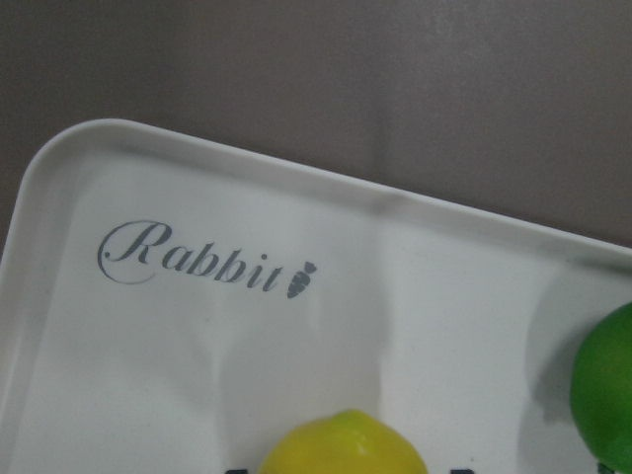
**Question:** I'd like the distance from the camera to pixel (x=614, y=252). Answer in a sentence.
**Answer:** The camera sees pixel (x=614, y=252) at a depth of 192 mm.

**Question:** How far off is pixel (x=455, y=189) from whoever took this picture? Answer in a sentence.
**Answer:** Seen from the camera, pixel (x=455, y=189) lies at a depth of 200 mm.

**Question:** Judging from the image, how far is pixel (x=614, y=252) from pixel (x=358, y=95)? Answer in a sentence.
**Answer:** distance from pixel (x=614, y=252) to pixel (x=358, y=95) is roughly 126 mm

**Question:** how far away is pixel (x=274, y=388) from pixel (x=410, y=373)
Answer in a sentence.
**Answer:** The straight-line distance between pixel (x=410, y=373) and pixel (x=274, y=388) is 57 mm.

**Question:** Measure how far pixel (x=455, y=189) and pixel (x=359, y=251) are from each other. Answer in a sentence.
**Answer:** The distance from pixel (x=455, y=189) to pixel (x=359, y=251) is 50 mm.

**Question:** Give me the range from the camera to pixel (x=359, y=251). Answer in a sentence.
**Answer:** Pixel (x=359, y=251) lies at roughly 194 mm from the camera.

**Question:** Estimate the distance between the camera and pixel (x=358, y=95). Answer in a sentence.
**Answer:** The scene depth at pixel (x=358, y=95) is 197 mm.

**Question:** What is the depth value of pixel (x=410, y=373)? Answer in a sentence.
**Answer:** The camera is separated from pixel (x=410, y=373) by 194 mm.

